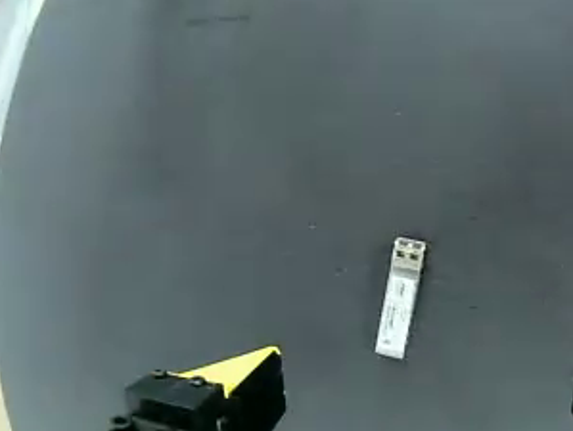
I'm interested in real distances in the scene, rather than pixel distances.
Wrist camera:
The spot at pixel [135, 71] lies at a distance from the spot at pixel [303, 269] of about 19 centimeters.
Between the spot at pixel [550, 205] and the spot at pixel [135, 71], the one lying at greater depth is the spot at pixel [135, 71].
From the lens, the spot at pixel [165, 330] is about 25 centimeters away.
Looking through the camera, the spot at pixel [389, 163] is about 19 centimeters away.
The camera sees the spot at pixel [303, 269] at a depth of 21 centimeters.
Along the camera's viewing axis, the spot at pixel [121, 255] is 27 centimeters out.
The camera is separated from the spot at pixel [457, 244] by 17 centimeters.
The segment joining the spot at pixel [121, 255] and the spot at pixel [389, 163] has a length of 19 centimeters.
